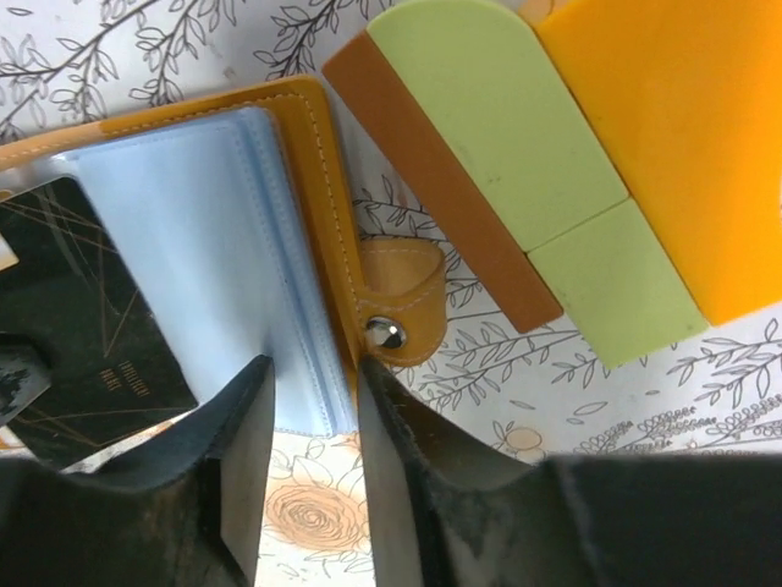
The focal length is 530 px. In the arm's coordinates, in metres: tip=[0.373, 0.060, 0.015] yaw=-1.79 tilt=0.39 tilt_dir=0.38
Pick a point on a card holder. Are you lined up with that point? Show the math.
Card holder: pixel (383, 284)
Spot straight below the gripper: (315, 364)
Offset right in the picture ≈ 0.018 m
Offset up in the picture ≈ 0.026 m
Picture right, in the arm's axes = (cos(yaw), sin(yaw)) = (cos(-1.79), sin(-1.79)) = (-0.217, -0.976)
Picture up, in the arm's axes = (-sin(yaw), cos(yaw)) = (0.976, -0.217)
Move = offset right · picture right + offset up · picture up = 0.018 · (-0.217, -0.976) + 0.026 · (0.976, -0.217) = (0.021, -0.023) m
New position = tip + move = (0.373, 0.060) + (0.021, -0.023) = (0.394, 0.037) m
Distance to move = √(0.021² + (-0.023)²) = 0.031 m
Lined up (within 0.02 m)? 0.031 ≥ 0.02, so no
